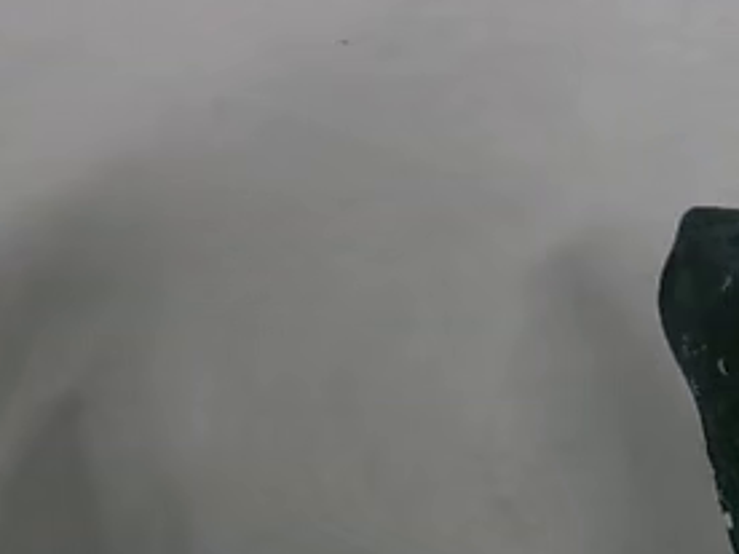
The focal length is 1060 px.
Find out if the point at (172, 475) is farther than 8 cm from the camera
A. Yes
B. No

A

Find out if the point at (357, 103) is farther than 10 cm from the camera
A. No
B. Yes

B

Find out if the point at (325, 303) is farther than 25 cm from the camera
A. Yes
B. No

B

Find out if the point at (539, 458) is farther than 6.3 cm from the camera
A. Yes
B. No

A

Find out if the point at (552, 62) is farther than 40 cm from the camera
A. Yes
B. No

B

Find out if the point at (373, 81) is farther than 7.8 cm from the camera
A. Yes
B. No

A

